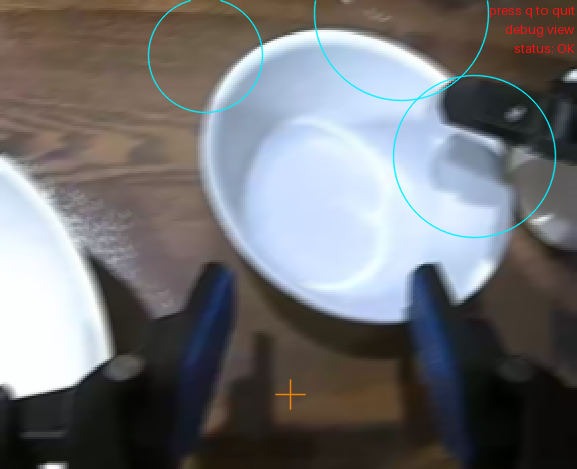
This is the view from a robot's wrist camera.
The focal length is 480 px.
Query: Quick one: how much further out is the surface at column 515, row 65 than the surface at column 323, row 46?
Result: approx. 9.5 cm
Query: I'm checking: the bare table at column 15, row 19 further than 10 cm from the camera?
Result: yes
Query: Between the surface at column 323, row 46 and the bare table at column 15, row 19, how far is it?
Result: approx. 16.4 cm
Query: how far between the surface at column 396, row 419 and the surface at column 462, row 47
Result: approx. 21.7 cm
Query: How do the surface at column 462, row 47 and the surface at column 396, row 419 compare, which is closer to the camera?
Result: the surface at column 396, row 419
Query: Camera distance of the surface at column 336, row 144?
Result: approx. 20.3 cm
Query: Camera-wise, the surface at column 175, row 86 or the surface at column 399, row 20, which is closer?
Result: the surface at column 175, row 86
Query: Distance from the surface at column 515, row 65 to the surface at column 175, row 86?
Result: approx. 21.2 cm
